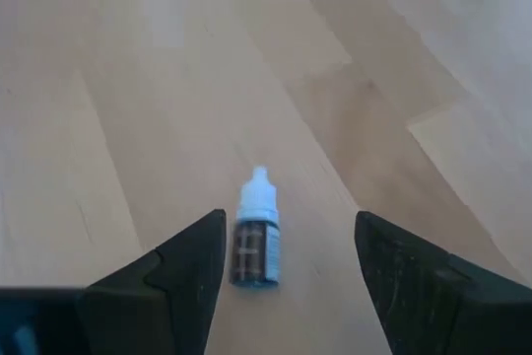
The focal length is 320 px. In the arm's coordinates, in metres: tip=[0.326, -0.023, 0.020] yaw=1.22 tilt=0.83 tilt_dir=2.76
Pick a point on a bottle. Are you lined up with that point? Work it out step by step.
Bottle: at (255, 265)
Going straight down, the gripper lands at: (284, 251)
Offset right in the picture ≈ -0.012 m
Offset up in the picture ≈ -0.010 m
Picture right, in the arm's axes = (cos(yaw), sin(yaw)) = (cos(1.22), sin(1.22)) = (0.344, 0.939)
Picture up, in the arm's axes = (-sin(yaw), cos(yaw)) = (-0.939, 0.344)
Move = offset right * picture right + offset up * picture up = -0.012 * (0.344, 0.939) + (-0.010) * (-0.939, 0.344) = (0.005, -0.015) m
Target = tip + move = (0.326, -0.023) + (0.005, -0.015) = (0.331, -0.038) m
Distance to move = sqrt(0.005^2 + (-0.015)^2) = 0.016 m
Lined up (within 0.02 m)? 0.016 < 0.02, so yes
